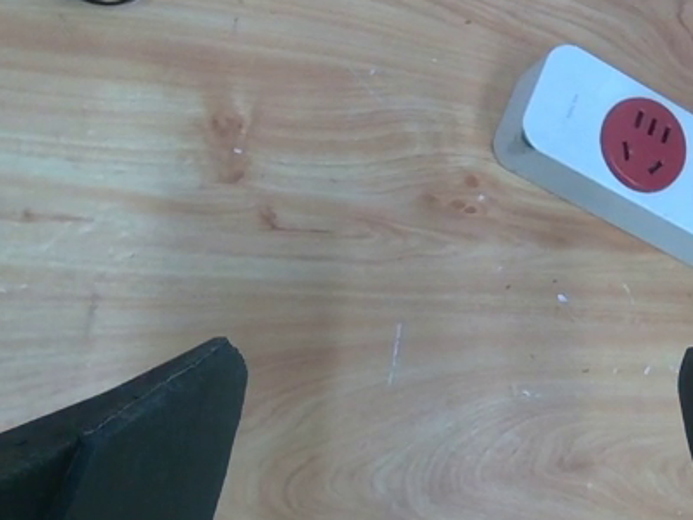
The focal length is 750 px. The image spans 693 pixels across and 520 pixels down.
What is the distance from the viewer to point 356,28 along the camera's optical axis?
0.944 feet

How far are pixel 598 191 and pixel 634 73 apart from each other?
0.071 meters

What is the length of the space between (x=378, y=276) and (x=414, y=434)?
59mm

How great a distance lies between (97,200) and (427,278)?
116 mm

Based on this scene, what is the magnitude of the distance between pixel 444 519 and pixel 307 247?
0.110 meters

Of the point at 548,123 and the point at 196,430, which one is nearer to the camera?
the point at 196,430

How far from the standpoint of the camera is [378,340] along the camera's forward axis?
0.274m

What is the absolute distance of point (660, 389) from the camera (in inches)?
11.42

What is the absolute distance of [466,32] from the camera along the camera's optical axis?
29.5cm

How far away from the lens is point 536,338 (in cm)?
28.4

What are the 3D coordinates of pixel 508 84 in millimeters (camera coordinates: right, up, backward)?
(66, 71, -296)

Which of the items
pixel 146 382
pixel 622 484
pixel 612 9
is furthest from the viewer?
pixel 612 9

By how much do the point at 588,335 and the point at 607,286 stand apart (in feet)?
0.071

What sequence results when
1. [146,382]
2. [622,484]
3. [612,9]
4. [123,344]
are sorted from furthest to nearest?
[612,9] > [622,484] > [123,344] > [146,382]

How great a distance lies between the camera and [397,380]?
273 mm

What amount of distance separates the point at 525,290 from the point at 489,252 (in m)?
0.021

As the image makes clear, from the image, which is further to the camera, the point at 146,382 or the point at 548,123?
the point at 548,123

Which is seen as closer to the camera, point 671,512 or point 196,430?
point 196,430

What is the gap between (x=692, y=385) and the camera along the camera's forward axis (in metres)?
0.133

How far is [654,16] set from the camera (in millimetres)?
312

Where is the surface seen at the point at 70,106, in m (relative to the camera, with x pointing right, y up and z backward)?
(-0.091, 0.051, -0.267)

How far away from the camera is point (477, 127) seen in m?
0.291

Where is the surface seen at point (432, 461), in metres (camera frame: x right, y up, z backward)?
(0.032, -0.074, -0.272)
